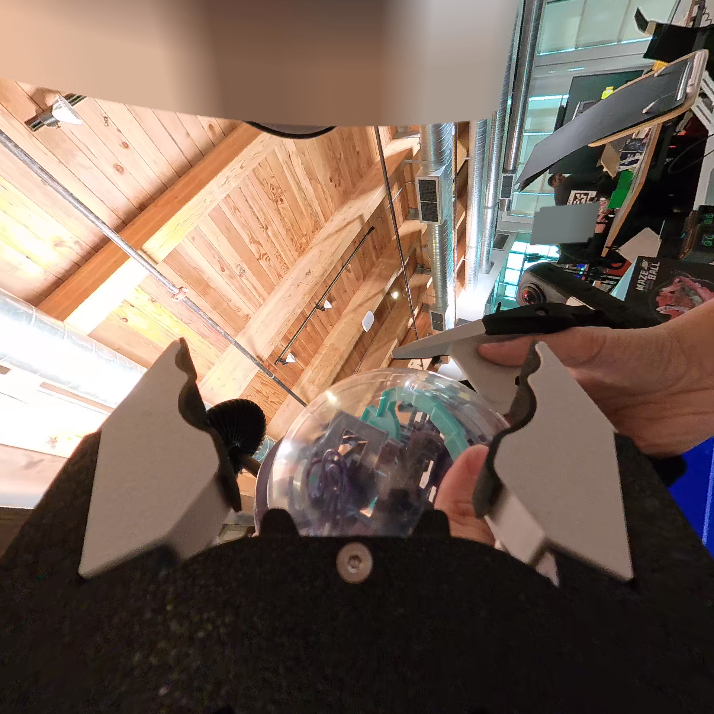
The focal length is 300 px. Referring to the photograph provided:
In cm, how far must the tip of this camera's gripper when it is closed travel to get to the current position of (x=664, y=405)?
18.6

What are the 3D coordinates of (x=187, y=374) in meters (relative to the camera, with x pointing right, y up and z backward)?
(-0.056, -0.006, -0.100)

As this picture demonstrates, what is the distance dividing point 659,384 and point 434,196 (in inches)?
173.21

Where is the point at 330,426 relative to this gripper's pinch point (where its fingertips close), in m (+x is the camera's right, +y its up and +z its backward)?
(-0.016, -0.058, -0.033)

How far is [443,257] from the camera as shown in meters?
4.90

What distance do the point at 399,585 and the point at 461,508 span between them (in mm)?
83

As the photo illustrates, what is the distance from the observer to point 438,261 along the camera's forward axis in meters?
4.99

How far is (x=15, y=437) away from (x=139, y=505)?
2148 millimetres

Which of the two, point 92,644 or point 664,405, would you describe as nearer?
point 92,644

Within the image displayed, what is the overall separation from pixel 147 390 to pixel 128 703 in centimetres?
7.4

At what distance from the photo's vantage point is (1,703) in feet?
0.13

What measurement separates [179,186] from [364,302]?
275.2 cm

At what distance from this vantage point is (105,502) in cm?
6.2

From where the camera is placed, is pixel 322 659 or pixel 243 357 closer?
pixel 322 659

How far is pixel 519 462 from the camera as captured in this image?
72mm

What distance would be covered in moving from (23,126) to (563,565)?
256.9cm

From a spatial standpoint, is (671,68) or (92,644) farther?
(671,68)

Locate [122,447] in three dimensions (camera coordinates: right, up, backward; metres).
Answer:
(-0.058, -0.022, -0.074)

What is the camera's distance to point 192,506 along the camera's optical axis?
0.06 m

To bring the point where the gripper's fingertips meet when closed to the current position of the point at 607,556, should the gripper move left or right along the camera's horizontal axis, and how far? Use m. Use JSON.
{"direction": "right", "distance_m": 0.046}

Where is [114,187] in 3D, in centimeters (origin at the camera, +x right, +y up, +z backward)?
(-152.3, 106.3, -188.4)

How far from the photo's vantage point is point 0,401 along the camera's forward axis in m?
1.37

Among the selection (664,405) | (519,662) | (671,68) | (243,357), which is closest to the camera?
(519,662)

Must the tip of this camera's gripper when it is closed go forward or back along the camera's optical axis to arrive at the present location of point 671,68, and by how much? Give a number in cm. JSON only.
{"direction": "forward", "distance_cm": 76.4}

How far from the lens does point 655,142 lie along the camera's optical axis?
101.91 inches

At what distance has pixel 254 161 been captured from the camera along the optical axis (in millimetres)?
2182

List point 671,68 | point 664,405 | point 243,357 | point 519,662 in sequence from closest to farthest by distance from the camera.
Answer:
point 519,662 < point 664,405 < point 671,68 < point 243,357
